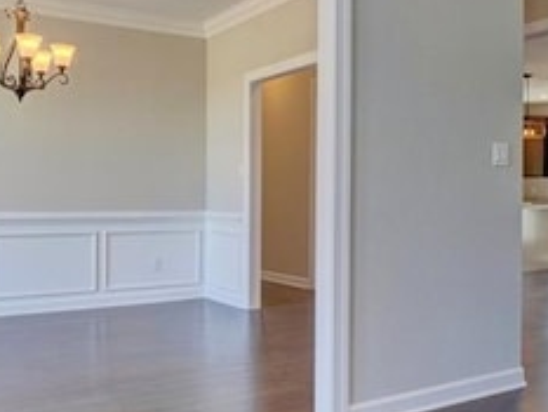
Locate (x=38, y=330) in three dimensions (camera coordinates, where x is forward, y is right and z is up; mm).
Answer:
(5162, -1788, -957)

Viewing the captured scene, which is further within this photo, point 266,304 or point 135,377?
point 266,304

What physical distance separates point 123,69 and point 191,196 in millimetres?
1397

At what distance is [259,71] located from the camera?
5.89 meters

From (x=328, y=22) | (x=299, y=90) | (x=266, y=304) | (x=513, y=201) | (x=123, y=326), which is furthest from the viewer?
(x=299, y=90)

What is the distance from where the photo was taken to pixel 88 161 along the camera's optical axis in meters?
6.20

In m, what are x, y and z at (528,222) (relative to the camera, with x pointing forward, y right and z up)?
(8.73, 3.43, -0.23)

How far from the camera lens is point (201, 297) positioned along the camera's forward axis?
22.2ft

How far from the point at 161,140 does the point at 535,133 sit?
7339 mm

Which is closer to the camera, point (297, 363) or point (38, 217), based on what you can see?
point (297, 363)

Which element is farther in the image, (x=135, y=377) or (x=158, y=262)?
(x=158, y=262)

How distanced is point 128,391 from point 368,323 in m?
1.41

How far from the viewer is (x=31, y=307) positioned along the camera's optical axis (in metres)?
5.90

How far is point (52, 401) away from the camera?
3.45m

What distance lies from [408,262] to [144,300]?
3.84 meters

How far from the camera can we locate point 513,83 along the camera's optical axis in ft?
11.6

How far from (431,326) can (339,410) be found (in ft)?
2.17

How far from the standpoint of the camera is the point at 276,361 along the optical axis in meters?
4.25

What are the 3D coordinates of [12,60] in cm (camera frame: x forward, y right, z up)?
(575, -220, 124)

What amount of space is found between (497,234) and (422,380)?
2.91 ft

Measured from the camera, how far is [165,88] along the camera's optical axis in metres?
6.58

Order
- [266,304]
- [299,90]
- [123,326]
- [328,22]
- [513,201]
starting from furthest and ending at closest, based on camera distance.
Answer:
[299,90] → [266,304] → [123,326] → [513,201] → [328,22]

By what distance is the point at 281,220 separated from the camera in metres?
7.95
